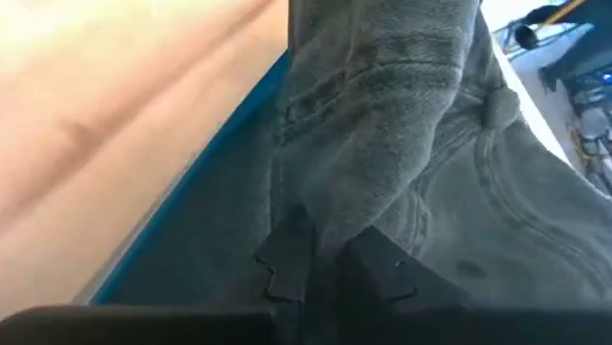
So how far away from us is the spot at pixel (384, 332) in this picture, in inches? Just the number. 2.6
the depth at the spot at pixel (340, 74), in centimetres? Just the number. 10.7
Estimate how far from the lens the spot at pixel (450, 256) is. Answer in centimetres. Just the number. 13.9
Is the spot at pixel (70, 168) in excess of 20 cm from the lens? nope
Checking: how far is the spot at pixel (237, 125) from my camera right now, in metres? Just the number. 0.164
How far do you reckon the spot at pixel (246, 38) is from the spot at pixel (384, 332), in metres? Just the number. 0.156
